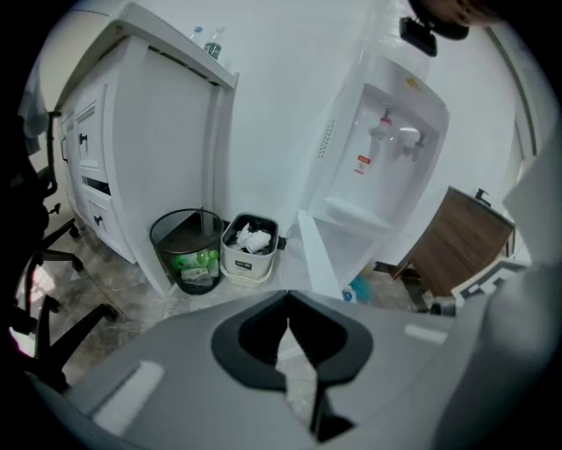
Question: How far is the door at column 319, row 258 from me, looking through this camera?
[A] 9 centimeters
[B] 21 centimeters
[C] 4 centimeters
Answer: [B]

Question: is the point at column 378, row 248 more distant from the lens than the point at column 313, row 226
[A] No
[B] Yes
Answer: [B]

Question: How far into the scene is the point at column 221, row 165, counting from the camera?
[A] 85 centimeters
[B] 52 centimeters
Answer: [B]

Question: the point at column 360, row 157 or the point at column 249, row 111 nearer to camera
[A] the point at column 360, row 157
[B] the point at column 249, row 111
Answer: [A]

